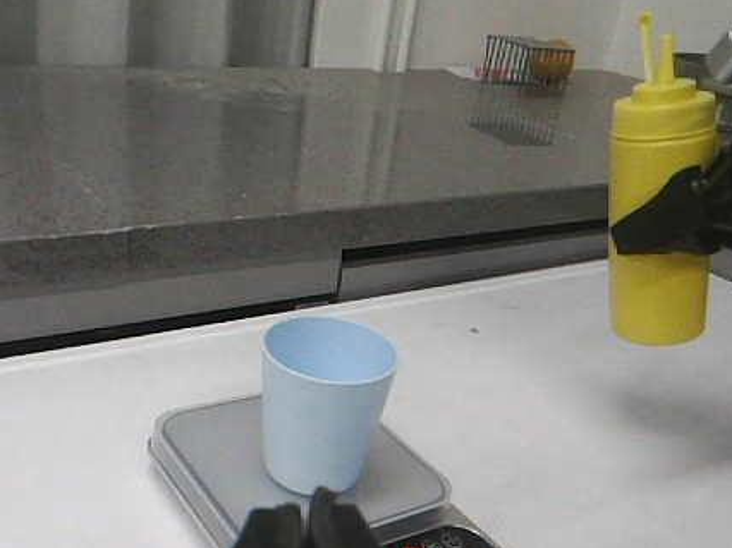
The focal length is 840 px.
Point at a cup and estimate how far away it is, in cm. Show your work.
Position in the image: (329, 366)
Opposite edges: (263, 405), (382, 405)
Size in pixels = 382 - 263 = 119 px
True size: about 6.4 cm
Distance from the camera = focal length * true size / size in pixels = 840 * 6.4 / 119 = 45.2 cm
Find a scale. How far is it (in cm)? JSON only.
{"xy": [207, 447], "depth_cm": 50.2}
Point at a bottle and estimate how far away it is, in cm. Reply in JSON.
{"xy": [665, 126], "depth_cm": 50.8}
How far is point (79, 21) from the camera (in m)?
1.194
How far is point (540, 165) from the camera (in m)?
0.960
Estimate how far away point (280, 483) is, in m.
0.473
